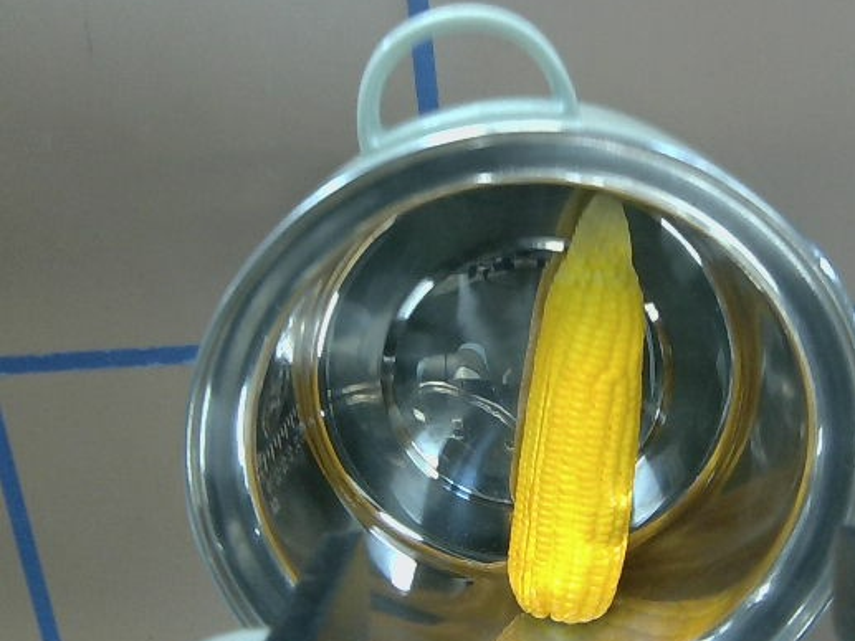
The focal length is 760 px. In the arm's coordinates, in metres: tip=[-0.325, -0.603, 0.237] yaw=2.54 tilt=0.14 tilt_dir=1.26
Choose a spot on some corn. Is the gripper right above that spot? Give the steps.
Corn: pixel (579, 422)
Spot straight below the gripper: (549, 327)
Error right in the image ≈ 0.011 m
Error up in the image ≈ -0.035 m
Image right, in the arm's axes = (cos(yaw), sin(yaw)) = (cos(2.54), sin(2.54)) = (-0.824, 0.566)
Image up, in the arm's axes = (-sin(yaw), cos(yaw)) = (-0.566, -0.824)
Move = error right × image right + error up × image up = 0.011 × (-0.824, 0.566) + (-0.035) × (-0.566, -0.824) = (0.011, 0.035) m
Target = tip + move = (-0.325, -0.603) + (0.011, 0.035) = (-0.314, -0.568) m
Length of the move = √(0.011² + 0.035²) = 0.037 m
Lined up (within 0.02 m)? 0.037 ≥ 0.02, so no
